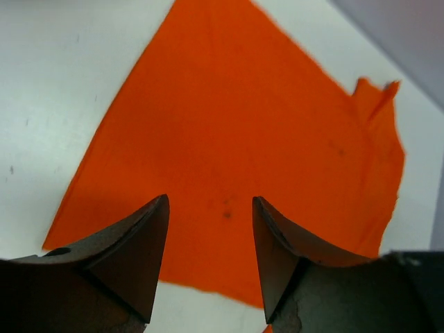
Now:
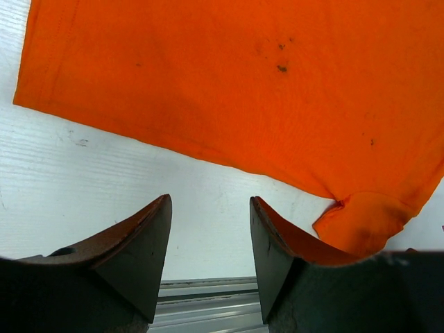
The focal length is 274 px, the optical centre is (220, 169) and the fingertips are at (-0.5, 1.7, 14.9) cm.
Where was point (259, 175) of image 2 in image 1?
[212, 292]
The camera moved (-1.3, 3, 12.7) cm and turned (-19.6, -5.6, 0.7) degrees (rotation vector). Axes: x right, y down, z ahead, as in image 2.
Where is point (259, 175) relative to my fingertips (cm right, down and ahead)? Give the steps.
Match in image 1: (212, 292)
Lens distortion: small
Corrected for the turn = (212, 292) rotated by (19.6, 5.6, -0.7) degrees = (239, 191)
Parallax in x = 239 − 259 = -20 px
Pixels from centre = 239 − 220 = 19 px
Depth = (focal length × move right − pixels from centre × move ahead) ÷ parallax = (274 × (-1.3) − 19 × 12.7) ÷ (-20) = (-356.2 − 241.3) ÷ (-20) = -597.5 ÷ (-20) = 29.9 cm
Right of the camera = (x − centre x) × depth ÷ focal length = (259 − 220) × 29.9 ÷ 274 = 4.3 cm
Down from the camera = (y − centre y) × depth ÷ focal length = (175 − 169) × 29.9 ÷ 274 = 0.7 cm
Offset = (right, down, depth) − fingertips = (4.3, 0.7, 29.9) − (-0.5, 1.7, 14.9) = (4.8, -1.0, 15.0) cm
Between the fingers? no
